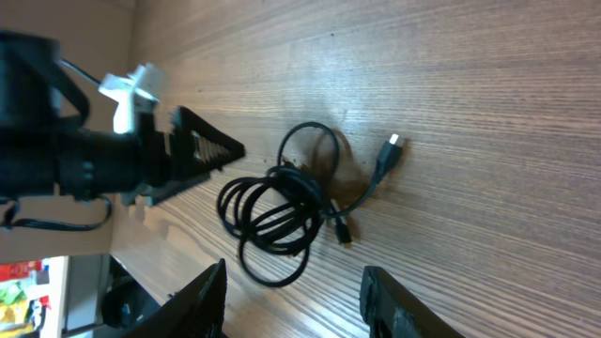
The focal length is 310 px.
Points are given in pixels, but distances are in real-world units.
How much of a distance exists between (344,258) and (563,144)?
0.223 m

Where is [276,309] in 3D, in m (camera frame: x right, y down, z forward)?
(-0.028, 0.191, 0.412)

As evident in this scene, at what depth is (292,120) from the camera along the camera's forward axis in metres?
0.405

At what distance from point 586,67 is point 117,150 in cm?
36.4

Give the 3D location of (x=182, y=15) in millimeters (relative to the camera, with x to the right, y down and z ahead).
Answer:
(-238, -317, 627)

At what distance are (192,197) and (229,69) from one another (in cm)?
24.0

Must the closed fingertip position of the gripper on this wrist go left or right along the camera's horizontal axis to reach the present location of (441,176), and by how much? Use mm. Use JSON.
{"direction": "right", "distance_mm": 132}

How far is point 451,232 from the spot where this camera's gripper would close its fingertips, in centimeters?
22.5

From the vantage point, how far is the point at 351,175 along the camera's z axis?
0.342m

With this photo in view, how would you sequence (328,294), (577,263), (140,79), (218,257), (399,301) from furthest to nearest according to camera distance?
(218,257) → (328,294) → (140,79) → (577,263) → (399,301)

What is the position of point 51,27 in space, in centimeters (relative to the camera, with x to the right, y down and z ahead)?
(-56.2, -32.1, 68.8)

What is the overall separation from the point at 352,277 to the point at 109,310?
2237 mm

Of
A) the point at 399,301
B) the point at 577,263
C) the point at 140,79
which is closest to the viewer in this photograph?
the point at 399,301

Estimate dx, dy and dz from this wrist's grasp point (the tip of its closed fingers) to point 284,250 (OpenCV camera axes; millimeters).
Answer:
(-14, 53, 234)

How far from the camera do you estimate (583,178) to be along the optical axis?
0.703ft

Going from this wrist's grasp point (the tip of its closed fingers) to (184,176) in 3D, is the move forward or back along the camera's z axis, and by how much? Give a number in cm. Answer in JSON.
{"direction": "forward", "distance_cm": 15.5}

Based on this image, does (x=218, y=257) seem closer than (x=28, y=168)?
No

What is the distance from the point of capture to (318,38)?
1.252ft

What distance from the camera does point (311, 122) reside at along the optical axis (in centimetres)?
38.2

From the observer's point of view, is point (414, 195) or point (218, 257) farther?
point (218, 257)

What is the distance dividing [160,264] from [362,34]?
1.955 ft

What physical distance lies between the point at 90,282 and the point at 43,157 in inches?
88.62

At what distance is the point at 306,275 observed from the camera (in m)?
0.379

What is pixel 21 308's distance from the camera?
1.793 metres

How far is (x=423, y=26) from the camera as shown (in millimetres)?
294

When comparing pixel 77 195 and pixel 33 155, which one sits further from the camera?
pixel 77 195

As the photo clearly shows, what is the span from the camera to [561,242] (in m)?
0.221
